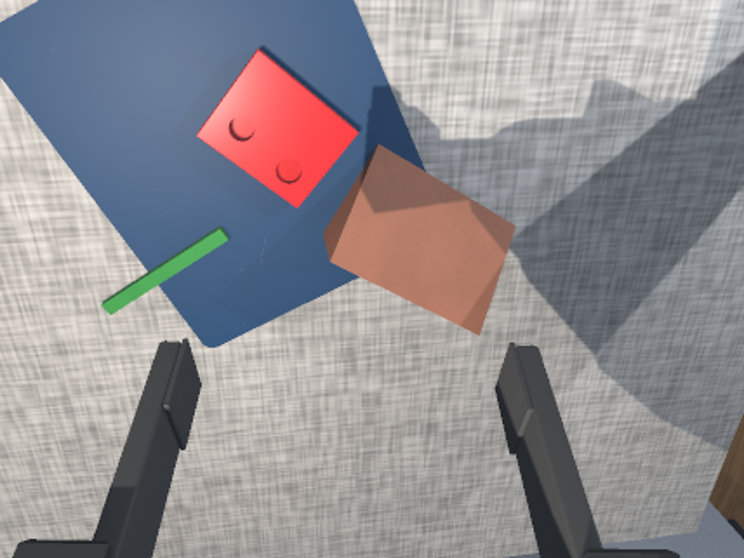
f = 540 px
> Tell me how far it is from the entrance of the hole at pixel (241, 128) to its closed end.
Approx. 10mm.
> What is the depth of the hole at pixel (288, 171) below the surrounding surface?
Approx. 7mm.
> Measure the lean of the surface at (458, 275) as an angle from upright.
Approx. 58°.
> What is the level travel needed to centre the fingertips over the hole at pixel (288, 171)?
Approx. 25mm.
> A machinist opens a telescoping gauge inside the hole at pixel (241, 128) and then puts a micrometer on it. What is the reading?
Approx. 17mm.
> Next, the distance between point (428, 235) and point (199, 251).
Approx. 171mm.
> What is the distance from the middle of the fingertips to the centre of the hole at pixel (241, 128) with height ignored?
Approx. 36mm.
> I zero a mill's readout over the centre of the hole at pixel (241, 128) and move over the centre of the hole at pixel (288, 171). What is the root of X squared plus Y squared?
Approx. 43mm.
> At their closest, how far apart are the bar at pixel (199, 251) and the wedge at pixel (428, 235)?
Approx. 71mm.
